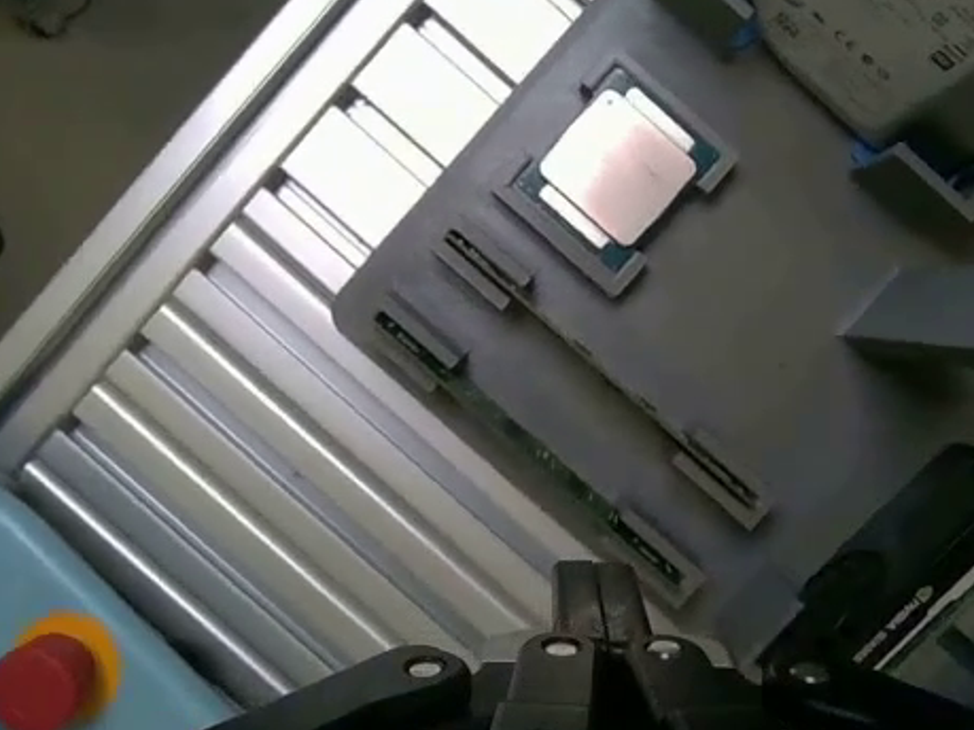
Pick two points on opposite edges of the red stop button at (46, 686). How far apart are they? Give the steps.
Physical size ≈ 2.8 cm
Edges: (11, 651), (75, 716)
Size in pixels = √((75 - 11)² + (716 - 651)²) = 91 px
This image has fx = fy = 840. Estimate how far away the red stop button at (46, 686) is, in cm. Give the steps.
Distance = focal length × physical size / size in pixels = 840 × 2.8 / 91 = 25.8 cm
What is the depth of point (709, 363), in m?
0.30
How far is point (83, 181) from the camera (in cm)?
116.6
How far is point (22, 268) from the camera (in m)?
1.18
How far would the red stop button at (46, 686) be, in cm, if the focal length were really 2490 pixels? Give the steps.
Distance = focal length × physical size / size in pixels = 2490 × 2.8 / 91 = 76.6 cm
